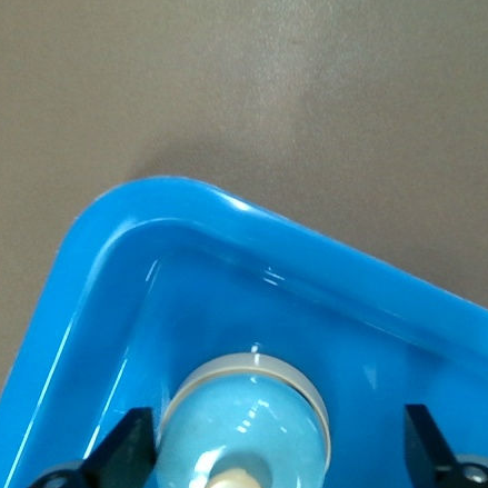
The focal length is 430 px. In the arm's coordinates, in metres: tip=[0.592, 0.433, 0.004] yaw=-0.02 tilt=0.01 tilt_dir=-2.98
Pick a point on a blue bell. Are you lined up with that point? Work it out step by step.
Blue bell: pixel (247, 434)
Spot straight below the gripper: (278, 414)
Offset right in the image ≈ -0.007 m
Offset up in the image ≈ 0.008 m, after correcting for the viewing angle (in raw pixels, the point is below the landing spot)
Image right, in the arm's axes = (cos(yaw), sin(yaw)) = (cos(-0.02), sin(-0.02)) = (1.000, -0.020)
Image up, in the arm's axes = (-sin(yaw), cos(yaw)) = (0.020, 1.000)
Move = offset right × image right + offset up × image up = -0.007 × (1.000, -0.020) + 0.008 × (0.020, 1.000) = (-0.007, 0.008) m
Target = tip + move = (0.592, 0.433) + (-0.007, 0.008) = (0.585, 0.441) m
Length of the move = √((-0.007)² + 0.008²) = 0.011 m
Lined up (within 0.02 m)? 0.011 < 0.02, so yes
